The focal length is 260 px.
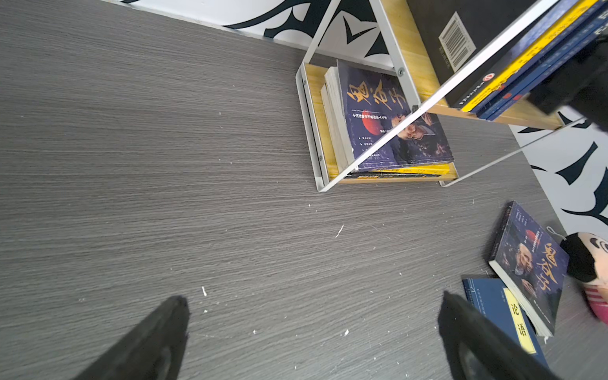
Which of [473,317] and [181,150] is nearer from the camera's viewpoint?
[473,317]

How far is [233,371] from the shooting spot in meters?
0.280

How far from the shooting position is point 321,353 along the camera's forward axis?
0.321 meters

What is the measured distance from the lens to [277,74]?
0.447 m

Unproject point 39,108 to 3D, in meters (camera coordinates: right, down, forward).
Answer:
(-0.287, -0.084, 0.286)

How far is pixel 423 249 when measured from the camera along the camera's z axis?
1.442 ft

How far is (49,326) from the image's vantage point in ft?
0.780

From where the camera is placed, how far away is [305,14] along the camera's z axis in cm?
46.8

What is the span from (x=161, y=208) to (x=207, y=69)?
0.213m

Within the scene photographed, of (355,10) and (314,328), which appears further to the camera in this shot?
(355,10)

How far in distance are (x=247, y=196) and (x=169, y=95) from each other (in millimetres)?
167

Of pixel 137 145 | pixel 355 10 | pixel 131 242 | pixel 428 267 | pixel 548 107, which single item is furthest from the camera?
pixel 355 10

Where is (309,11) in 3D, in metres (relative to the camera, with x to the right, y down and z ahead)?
(0.010, -0.314, 0.466)

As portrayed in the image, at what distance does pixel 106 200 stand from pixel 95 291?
8.3 cm

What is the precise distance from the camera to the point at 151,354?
0.262 ft

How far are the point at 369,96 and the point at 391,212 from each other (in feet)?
0.590

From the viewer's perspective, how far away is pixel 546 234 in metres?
0.591
